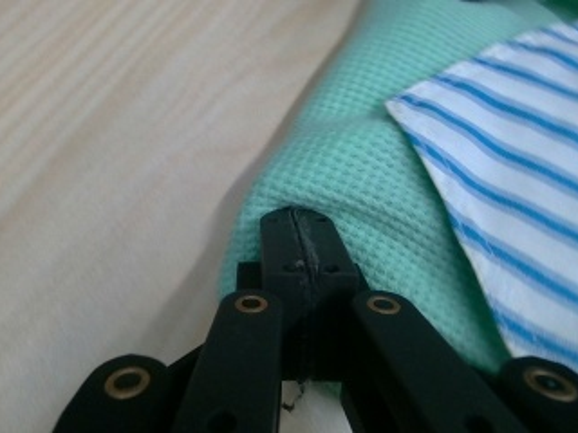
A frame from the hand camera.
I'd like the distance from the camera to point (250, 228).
0.095 metres
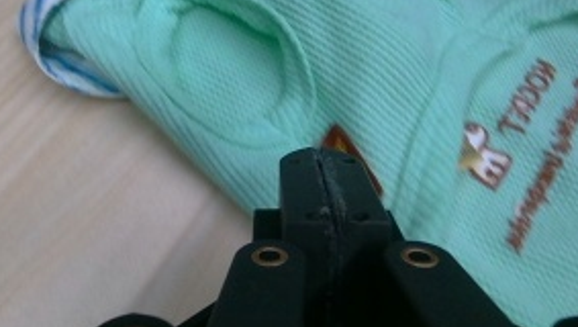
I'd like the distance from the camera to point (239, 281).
0.064 metres
